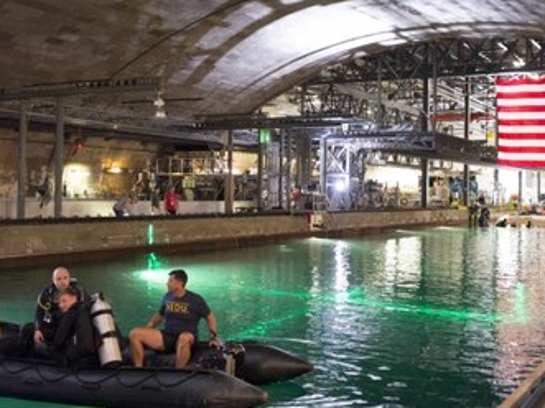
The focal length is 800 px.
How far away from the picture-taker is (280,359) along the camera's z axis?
30.3 ft

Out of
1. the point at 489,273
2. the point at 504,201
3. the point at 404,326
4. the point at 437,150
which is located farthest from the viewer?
the point at 504,201

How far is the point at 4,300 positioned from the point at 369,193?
3750 centimetres

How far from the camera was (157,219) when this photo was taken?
87.6 ft

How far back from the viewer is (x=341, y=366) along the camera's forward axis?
10484 millimetres

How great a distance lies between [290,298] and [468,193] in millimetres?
43383

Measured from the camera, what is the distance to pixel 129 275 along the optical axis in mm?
20164

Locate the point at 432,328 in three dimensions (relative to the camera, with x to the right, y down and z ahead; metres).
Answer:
(2.63, 2.04, 13.22)

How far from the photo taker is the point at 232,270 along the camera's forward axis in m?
22.0

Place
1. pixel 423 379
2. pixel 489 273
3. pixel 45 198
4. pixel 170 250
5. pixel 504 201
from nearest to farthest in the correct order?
pixel 423 379, pixel 489 273, pixel 170 250, pixel 45 198, pixel 504 201

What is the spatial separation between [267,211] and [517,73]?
15.4 metres

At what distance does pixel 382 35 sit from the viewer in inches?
1418

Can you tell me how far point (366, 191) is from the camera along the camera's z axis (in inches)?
2010

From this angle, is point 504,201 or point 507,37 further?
point 504,201

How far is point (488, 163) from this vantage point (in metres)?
47.5

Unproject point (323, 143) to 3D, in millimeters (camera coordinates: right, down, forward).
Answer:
(2615, -3083, 41009)

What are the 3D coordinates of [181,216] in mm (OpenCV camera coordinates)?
(-3153, 423, 28054)

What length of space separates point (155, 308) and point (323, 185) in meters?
26.3

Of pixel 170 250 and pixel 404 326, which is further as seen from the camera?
pixel 170 250

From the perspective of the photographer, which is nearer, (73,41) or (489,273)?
(489,273)

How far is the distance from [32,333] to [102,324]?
1.23m

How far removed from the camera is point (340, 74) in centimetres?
4792

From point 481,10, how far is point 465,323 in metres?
18.3
